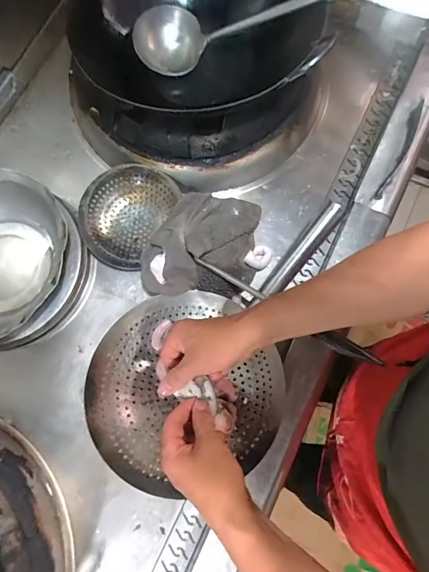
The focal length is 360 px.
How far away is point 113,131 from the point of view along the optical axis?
667 mm

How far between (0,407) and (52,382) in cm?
10.0

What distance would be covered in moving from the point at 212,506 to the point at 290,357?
0.271 m

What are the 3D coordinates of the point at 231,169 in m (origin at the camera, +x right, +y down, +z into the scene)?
(0.033, -0.221, 0.690)

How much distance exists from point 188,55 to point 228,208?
1.121 feet

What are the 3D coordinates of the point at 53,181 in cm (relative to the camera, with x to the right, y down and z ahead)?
(-32.4, -21.0, 73.1)

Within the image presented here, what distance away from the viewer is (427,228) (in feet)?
1.173

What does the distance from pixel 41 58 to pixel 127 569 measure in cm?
97.1

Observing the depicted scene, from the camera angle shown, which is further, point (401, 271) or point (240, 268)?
point (240, 268)

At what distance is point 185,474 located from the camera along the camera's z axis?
0.374 meters

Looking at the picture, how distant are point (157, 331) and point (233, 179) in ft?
1.064

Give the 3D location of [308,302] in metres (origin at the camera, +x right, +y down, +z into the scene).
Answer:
(0.104, 0.018, 0.398)

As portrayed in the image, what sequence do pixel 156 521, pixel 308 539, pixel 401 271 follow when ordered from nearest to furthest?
pixel 401 271, pixel 156 521, pixel 308 539

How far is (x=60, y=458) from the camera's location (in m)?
0.613

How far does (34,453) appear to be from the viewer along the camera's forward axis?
2.037 feet

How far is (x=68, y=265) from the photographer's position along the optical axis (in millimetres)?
633

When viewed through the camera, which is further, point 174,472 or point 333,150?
point 333,150

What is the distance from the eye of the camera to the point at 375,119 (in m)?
0.772

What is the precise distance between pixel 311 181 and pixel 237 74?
0.839ft

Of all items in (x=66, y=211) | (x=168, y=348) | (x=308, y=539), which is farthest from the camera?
(x=308, y=539)

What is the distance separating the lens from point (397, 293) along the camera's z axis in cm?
36.4

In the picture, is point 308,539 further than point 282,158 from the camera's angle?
Yes

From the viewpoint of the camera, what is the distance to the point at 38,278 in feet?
2.178
